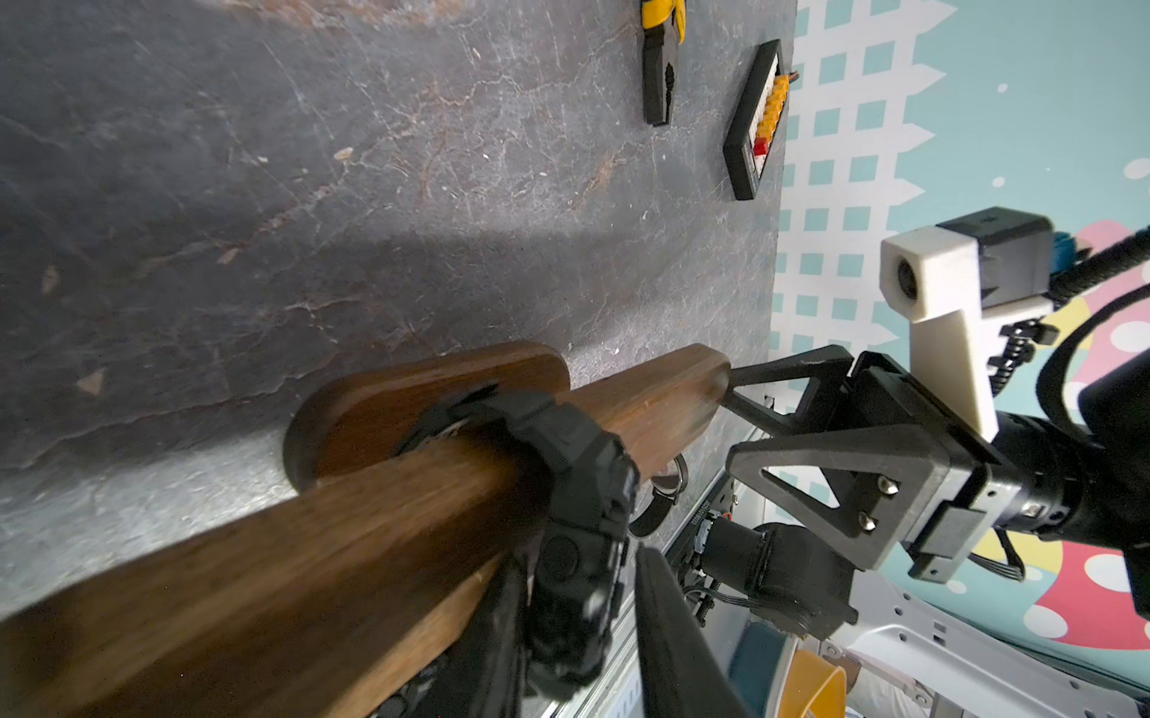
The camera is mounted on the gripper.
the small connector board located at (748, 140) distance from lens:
15 in.
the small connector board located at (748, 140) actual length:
6 in.
